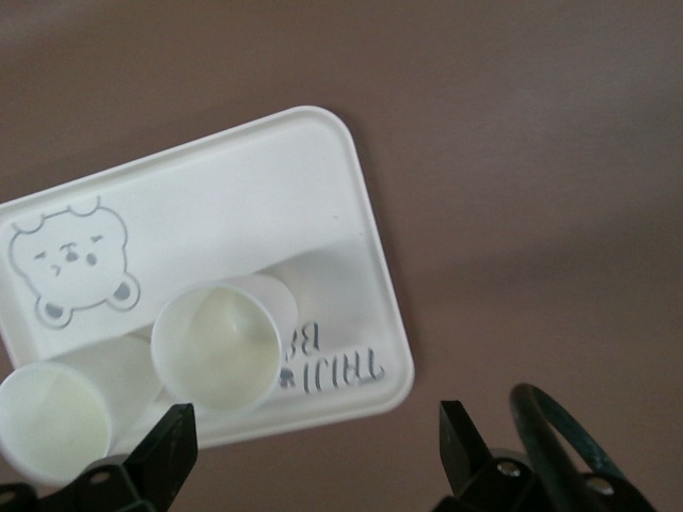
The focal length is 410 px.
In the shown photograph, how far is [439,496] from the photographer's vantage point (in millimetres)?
313

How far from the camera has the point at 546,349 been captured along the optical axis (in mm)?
289

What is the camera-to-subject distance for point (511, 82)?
268 millimetres

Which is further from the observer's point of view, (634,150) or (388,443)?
(388,443)

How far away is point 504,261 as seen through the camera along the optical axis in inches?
11.19

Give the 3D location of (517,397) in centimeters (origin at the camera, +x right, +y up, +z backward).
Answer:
(4.7, -3.8, -11.2)

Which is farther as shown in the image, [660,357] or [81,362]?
[660,357]

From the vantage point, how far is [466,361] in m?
0.296

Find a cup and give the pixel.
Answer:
[213,347]

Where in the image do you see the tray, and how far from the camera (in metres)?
(352,213), 0.289 metres

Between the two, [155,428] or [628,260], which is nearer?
[155,428]

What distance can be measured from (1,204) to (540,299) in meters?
0.404

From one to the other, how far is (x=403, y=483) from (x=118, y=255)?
28.0cm

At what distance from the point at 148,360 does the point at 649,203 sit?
0.364 m

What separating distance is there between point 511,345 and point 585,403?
67 millimetres

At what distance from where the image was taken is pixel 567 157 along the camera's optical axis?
27.0 centimetres

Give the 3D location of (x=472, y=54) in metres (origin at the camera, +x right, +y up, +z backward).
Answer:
(0.084, 0.133, -0.268)

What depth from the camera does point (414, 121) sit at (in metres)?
0.278

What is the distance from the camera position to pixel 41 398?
0.857 feet
